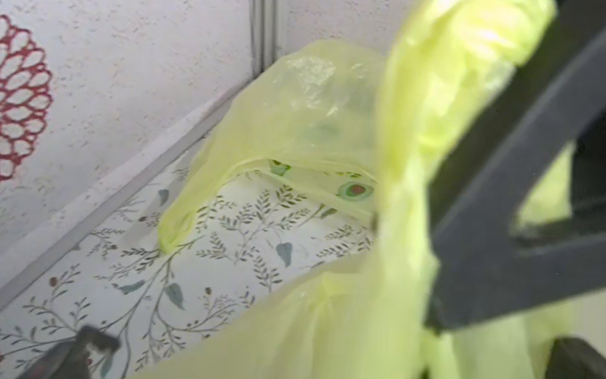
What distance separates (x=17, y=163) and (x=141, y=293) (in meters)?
0.166

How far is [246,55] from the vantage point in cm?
77.0

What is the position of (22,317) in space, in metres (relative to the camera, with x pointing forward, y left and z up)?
(0.503, 0.259, -0.105)

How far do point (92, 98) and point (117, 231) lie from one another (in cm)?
13.9

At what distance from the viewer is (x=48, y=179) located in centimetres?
53.0

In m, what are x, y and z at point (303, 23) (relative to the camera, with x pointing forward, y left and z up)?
(0.778, 0.002, 0.257)

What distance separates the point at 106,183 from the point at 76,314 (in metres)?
0.154

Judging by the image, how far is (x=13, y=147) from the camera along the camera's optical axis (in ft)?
1.581

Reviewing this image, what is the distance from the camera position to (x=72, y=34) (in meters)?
0.490

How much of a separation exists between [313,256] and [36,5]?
1.164 ft

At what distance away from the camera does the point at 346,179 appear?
63.1 centimetres

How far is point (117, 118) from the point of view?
0.583 meters

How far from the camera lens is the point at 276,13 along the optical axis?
29.84 inches

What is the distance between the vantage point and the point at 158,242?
1.845ft

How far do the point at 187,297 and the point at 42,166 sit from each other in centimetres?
19.2

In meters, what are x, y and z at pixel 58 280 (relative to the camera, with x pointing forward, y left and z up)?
(0.532, 0.242, -0.079)

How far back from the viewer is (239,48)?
2.459 ft

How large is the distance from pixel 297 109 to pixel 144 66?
21.1 cm
